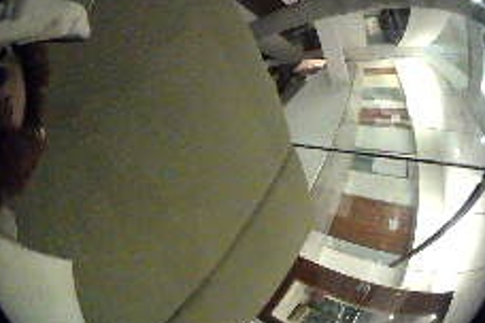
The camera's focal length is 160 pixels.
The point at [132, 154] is 0.0 inches above the table.
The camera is 8.8 inches above the table.
